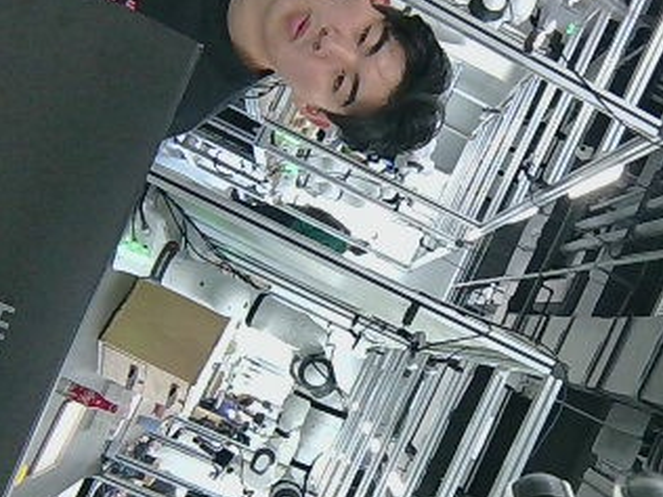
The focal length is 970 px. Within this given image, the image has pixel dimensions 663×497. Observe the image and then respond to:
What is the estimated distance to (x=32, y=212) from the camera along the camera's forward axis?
0.689 m

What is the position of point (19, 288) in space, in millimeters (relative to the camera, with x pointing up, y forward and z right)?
(-28, 691, -208)

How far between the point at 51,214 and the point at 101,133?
0.064 meters

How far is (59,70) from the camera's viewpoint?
0.685 meters

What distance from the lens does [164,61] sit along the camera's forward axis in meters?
0.682

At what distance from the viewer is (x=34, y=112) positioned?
27.03 inches

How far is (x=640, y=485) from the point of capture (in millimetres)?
222

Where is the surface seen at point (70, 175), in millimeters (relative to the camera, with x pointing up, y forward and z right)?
(47, 687, -172)

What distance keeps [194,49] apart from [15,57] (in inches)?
4.51

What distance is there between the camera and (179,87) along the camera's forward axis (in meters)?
0.684

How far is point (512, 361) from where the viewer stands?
2428mm

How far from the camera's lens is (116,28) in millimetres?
682

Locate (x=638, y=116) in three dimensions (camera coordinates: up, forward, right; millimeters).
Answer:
(322, 2317, 739)

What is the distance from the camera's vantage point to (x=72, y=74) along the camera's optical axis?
26.95 inches
